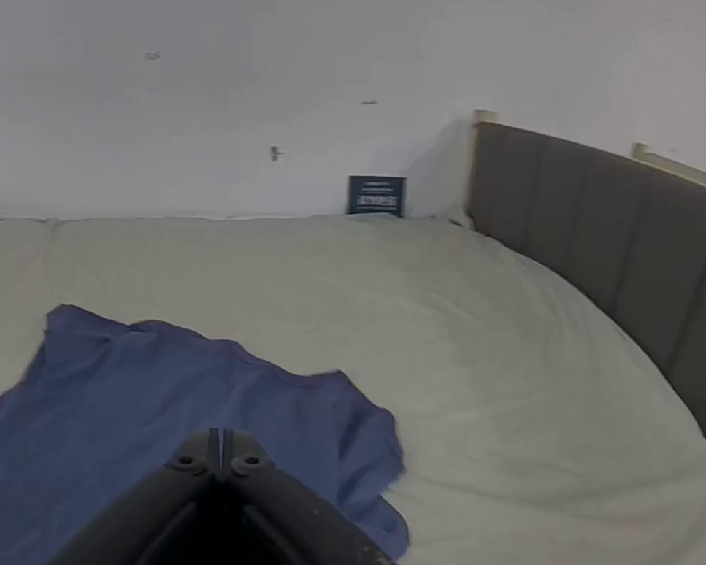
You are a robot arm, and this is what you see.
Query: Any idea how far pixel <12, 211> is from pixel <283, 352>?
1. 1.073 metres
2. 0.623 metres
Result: 1.
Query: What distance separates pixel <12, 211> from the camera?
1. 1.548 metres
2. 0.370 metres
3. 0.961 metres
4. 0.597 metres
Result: 3.
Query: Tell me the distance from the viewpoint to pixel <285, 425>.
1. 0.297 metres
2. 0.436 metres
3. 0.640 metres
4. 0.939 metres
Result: 2.
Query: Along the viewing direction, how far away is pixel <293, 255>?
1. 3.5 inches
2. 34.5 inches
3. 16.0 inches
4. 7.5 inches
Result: 2.
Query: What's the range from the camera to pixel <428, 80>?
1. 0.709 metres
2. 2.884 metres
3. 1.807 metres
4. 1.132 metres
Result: 4.
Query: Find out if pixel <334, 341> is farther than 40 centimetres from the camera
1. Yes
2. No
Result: 1.
